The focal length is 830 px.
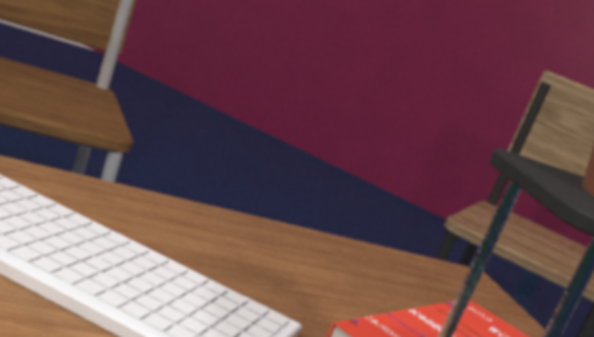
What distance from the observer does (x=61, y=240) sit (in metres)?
0.646

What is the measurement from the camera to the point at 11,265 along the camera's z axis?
1.932ft

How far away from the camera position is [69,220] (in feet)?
2.272

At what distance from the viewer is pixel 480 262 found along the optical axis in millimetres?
442

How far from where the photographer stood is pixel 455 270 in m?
1.002

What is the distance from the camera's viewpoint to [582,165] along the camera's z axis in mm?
2209

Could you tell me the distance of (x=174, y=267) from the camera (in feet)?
2.207

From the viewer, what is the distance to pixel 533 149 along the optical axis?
2261mm

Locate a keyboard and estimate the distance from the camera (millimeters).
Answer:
(58,253), 623 millimeters
